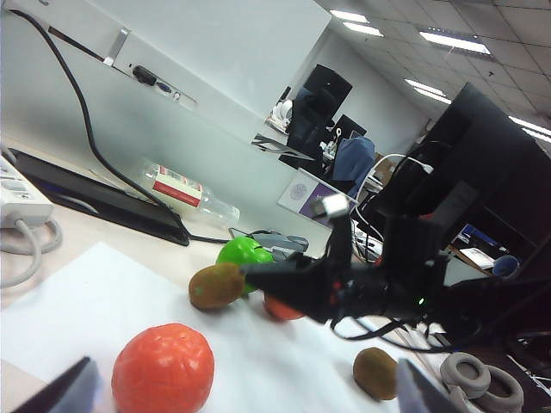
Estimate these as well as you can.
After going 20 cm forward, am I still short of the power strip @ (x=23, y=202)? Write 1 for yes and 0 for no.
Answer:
1
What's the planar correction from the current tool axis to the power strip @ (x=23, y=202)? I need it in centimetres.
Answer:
24.9 cm left, 10.4 cm down
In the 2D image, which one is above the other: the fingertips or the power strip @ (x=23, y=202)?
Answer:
the power strip @ (x=23, y=202)
